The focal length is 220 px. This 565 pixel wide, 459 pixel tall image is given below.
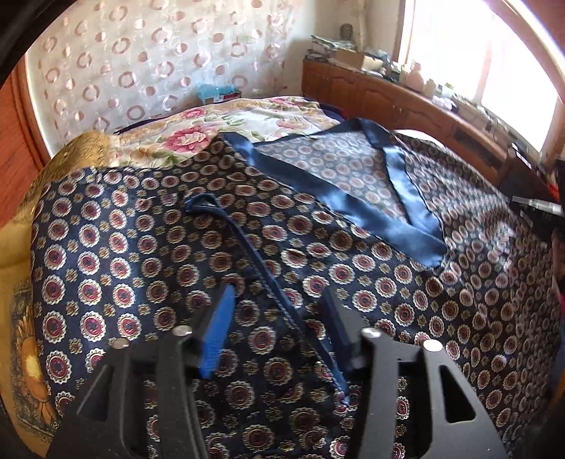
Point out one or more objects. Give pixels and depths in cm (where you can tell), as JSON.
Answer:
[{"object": "dark cord", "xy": [273, 281]}, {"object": "patterned navy garment", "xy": [141, 254], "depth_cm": 13.2}, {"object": "floral blanket", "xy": [226, 123], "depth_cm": 87.2}]

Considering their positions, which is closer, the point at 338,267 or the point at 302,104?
the point at 338,267

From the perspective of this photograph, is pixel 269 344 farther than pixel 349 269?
No

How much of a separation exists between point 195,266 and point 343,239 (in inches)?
4.08

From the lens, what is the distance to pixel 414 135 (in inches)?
12.29

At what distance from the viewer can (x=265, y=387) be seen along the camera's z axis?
91mm

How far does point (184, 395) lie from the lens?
45 millimetres

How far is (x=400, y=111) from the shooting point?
1.051m

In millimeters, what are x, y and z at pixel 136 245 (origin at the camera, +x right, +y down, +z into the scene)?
(-101, 5, 133)

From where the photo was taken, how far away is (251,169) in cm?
19.2

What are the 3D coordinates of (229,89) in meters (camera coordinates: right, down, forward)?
(-0.389, -1.201, 1.437)

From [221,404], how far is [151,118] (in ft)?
6.402

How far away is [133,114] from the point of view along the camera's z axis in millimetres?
1263

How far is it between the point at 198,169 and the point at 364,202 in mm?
157

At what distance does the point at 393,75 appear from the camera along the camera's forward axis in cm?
114.6

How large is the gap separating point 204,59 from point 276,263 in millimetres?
1880

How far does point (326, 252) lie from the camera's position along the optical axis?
0.145 metres

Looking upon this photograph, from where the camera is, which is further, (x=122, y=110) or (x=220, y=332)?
(x=122, y=110)
